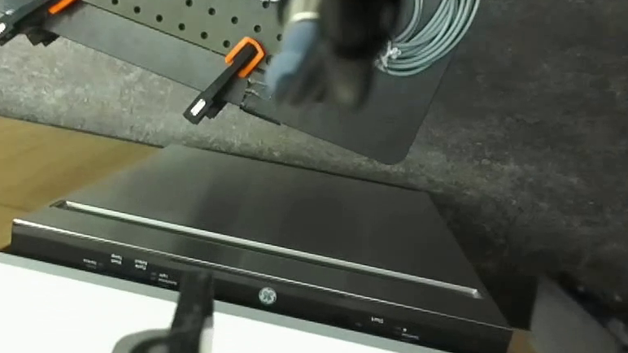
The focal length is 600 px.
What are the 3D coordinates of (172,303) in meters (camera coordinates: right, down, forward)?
(-0.151, 0.136, 0.620)

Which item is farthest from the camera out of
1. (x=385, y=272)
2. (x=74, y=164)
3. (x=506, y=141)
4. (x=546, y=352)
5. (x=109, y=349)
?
(x=506, y=141)

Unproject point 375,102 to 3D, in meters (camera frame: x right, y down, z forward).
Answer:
(0.063, -0.076, 0.643)

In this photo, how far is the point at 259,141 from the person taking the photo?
1.471 metres

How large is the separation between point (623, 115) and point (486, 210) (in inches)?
13.83

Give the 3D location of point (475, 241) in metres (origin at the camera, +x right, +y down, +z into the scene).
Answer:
(0.392, 0.161, 1.502)

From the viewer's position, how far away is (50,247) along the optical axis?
675mm

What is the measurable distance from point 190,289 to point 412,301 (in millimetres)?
587

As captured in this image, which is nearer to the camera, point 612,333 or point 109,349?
point 612,333

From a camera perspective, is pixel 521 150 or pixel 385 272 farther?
pixel 521 150

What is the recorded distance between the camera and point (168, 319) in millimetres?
621

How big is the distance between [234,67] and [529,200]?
41.15 inches

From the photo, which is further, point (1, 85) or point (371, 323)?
point (1, 85)

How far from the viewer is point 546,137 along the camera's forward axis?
1.435 meters

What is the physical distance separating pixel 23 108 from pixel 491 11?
115.5cm

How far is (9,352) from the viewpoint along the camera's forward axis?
646 millimetres

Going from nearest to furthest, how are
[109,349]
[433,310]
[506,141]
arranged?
[109,349] → [433,310] → [506,141]

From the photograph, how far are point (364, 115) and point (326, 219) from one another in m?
0.362

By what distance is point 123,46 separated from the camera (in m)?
0.650

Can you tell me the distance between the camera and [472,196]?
1.476 m

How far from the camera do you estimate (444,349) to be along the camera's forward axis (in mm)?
682

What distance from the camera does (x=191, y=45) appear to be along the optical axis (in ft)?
2.114

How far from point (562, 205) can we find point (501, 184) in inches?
5.91
